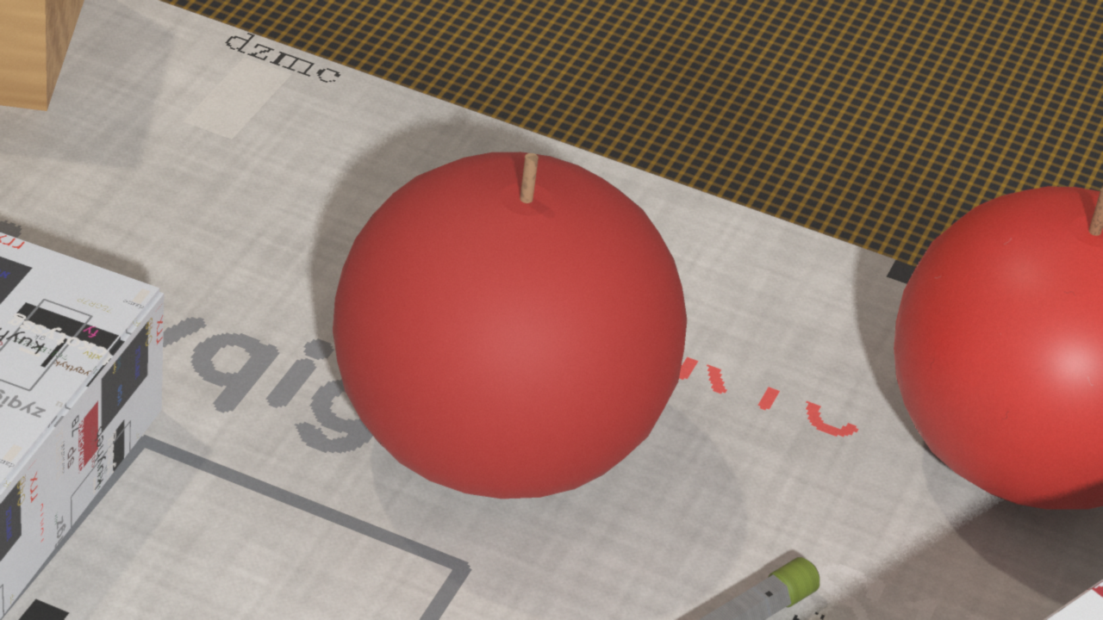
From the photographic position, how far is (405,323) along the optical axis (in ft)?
1.714

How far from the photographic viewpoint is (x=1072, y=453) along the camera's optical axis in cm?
54.0

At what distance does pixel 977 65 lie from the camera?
1.887 meters

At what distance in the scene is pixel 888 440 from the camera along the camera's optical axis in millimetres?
586

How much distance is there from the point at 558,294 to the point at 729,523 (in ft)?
0.236

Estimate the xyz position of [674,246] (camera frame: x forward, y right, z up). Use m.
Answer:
(0.627, 0.028, 0.014)

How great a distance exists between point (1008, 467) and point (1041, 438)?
0.44 inches

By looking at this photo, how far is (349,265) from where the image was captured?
540 millimetres

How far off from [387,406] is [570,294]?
0.042 m

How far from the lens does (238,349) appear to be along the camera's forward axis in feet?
1.922

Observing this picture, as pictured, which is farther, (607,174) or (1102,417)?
(607,174)

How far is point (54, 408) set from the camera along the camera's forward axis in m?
0.519

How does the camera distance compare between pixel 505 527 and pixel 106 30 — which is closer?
pixel 505 527

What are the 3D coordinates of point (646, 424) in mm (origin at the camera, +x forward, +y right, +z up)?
(540, 19, -22)

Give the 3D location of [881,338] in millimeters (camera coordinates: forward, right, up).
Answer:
(611, 73, -6)

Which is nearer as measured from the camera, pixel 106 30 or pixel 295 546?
pixel 295 546

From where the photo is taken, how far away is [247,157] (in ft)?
2.084

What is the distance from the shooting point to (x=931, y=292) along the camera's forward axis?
0.553m

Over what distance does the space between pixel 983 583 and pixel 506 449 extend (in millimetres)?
104

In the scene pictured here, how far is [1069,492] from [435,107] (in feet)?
0.621

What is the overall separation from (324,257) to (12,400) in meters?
0.109
